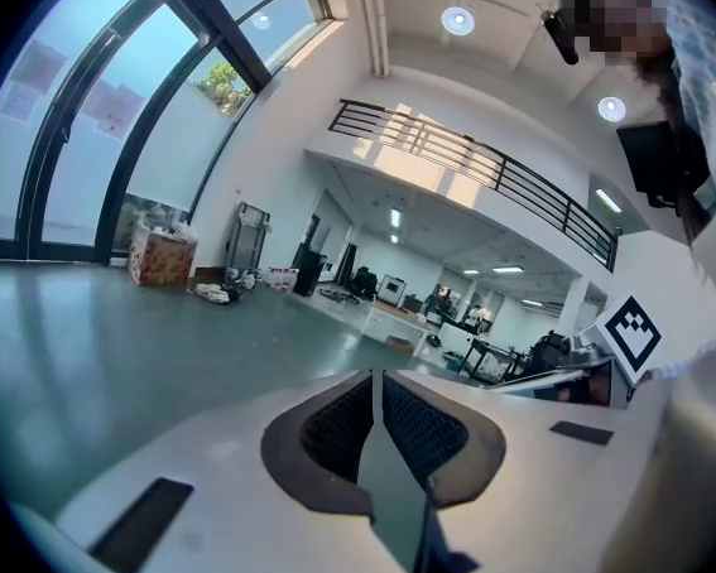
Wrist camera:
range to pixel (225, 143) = 5.7 ft
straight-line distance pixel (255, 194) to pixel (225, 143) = 2.6 ft
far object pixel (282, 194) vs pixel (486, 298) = pixel (486, 298)
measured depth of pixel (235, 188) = 6.7 ft
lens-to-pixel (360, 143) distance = 8.3 ft
